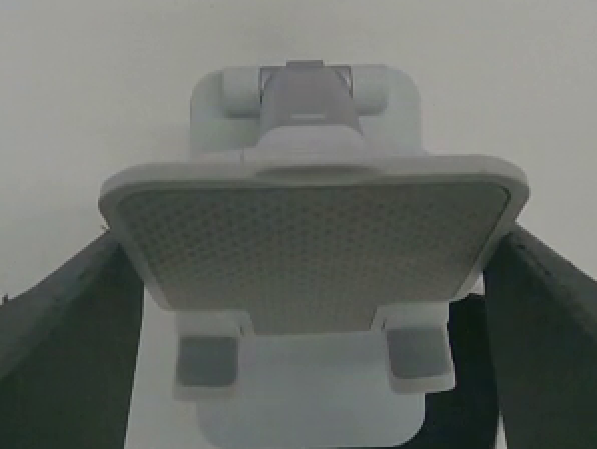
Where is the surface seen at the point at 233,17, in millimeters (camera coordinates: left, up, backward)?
(30, 97, -361)

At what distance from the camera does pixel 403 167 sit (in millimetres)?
107

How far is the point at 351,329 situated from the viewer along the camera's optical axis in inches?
7.12

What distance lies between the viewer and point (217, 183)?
0.351ft

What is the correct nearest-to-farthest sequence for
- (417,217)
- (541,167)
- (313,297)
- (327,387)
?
(417,217), (313,297), (327,387), (541,167)

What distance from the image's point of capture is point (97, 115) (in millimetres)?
350

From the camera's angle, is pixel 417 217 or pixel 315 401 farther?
pixel 315 401

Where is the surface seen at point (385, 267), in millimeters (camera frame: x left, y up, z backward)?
(-16, -7, -140)

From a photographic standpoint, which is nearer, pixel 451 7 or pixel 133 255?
pixel 133 255

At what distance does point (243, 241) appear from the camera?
0.126 metres

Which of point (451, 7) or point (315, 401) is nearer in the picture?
point (315, 401)

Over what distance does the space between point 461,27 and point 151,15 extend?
14.6 cm

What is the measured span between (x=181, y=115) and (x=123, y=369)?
23.3 centimetres

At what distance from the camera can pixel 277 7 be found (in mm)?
362

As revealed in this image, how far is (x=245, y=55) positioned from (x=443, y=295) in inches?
8.83

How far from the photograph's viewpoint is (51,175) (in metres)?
0.344

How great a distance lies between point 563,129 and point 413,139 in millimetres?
145

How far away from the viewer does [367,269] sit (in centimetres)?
14.1

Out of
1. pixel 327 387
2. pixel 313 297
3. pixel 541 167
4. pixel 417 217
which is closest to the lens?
pixel 417 217

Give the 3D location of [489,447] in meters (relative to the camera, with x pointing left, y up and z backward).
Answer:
(-0.075, -0.086, -0.310)

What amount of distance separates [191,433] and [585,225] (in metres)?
0.186

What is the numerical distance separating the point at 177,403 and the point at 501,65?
20.5 centimetres

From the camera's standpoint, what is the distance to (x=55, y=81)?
13.97 inches
